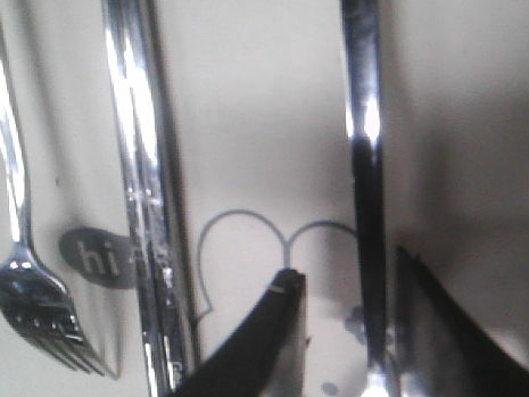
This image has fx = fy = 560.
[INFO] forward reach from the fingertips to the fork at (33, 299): 2.7 centimeters.
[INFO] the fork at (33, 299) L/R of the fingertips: Left.
